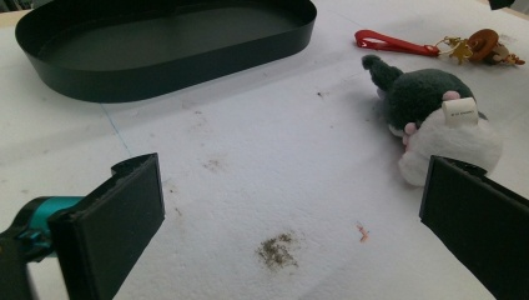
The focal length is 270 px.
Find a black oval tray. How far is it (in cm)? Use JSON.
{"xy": [117, 51], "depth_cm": 26.7}
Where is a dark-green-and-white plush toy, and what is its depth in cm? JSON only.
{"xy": [412, 90], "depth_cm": 20.1}
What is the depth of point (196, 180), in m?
0.180
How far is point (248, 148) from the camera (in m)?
0.205
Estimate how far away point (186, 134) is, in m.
0.207
